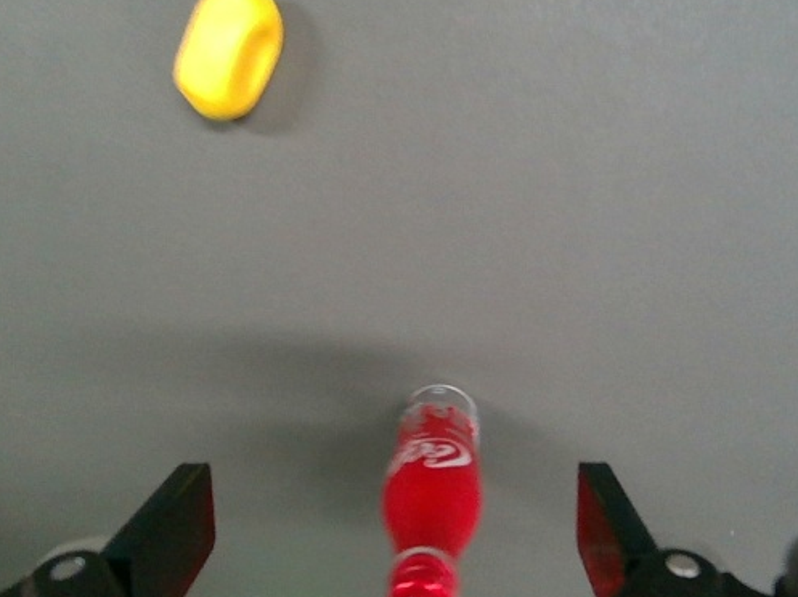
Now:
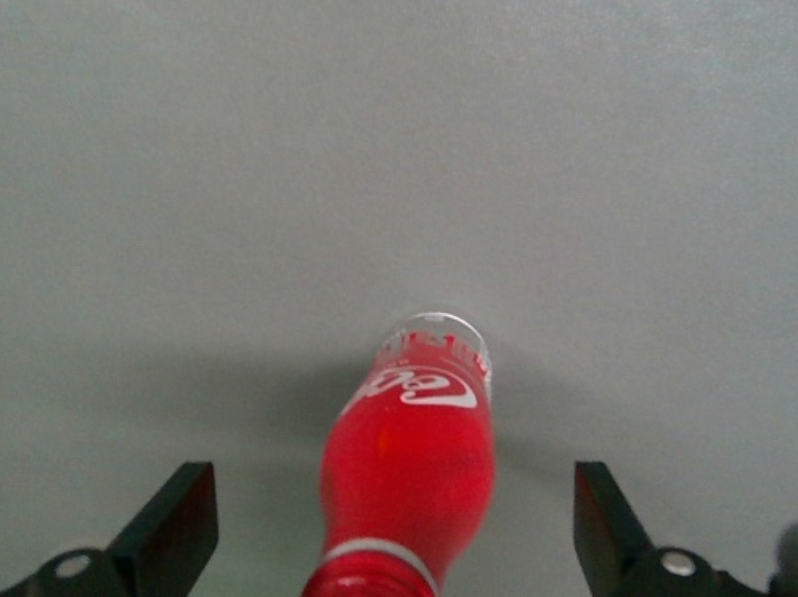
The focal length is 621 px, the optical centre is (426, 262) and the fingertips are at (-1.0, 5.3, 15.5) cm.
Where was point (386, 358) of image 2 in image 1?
[410, 428]
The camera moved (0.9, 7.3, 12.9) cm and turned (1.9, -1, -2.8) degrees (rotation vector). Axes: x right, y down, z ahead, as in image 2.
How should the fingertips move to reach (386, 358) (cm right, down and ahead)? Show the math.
Same point in image 1: (410, 428)
Lens distortion: small
Corrected for the turn = (410, 428) rotated by (-1.9, 1, 2.8) degrees = (412, 449)
Disparity in y = 449 - 358 = 91 px
Pixels from centre = 449 - 262 = 187 px
Depth = (focal length × move down - pixels from centre × move ahead) / disparity = (621 × 7.3 - 187 × 12.9) / 91 = (4533.3 - 2412.3) / 91 = 2121 / 91 = 23.3 cm
Right of the camera = (x - centre x) × depth / focal length = (386 - 426) × 23.3 / 621 = -1.5 cm
Down from the camera = (y - centre y) × depth / focal length = (358 - 262) × 23.3 / 621 = 3.6 cm
From the fingertips = (right, down, depth) - fingertips = (-1.5, 3.6, 23.3) - (-1.0, 5.3, 15.5) = (-0.5, -1.7, 7.8) cm
Between the fingers? no
